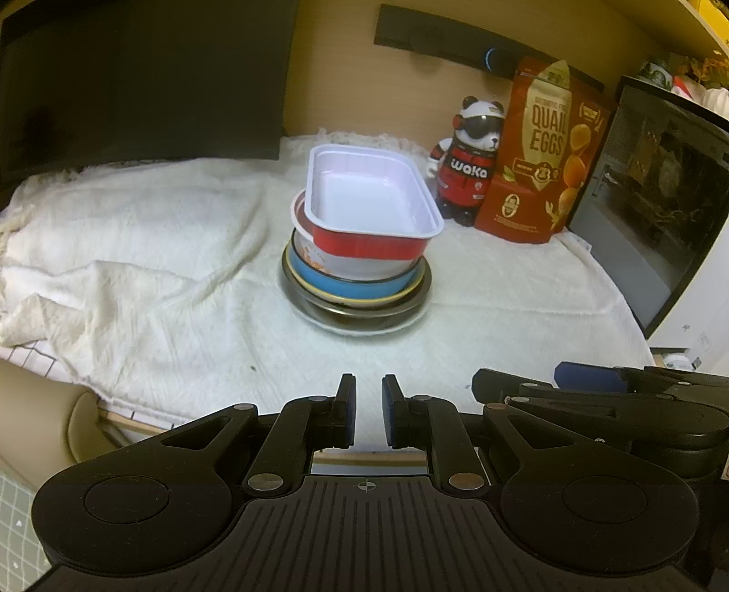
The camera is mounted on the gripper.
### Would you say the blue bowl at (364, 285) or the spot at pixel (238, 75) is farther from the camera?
spot at pixel (238, 75)

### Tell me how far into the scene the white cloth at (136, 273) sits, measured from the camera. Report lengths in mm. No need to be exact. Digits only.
377

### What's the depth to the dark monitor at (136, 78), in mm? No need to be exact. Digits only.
391

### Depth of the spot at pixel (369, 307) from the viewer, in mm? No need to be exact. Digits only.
344

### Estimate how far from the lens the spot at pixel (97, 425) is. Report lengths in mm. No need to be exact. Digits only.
246

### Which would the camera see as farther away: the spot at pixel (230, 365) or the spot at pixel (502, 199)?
spot at pixel (502, 199)

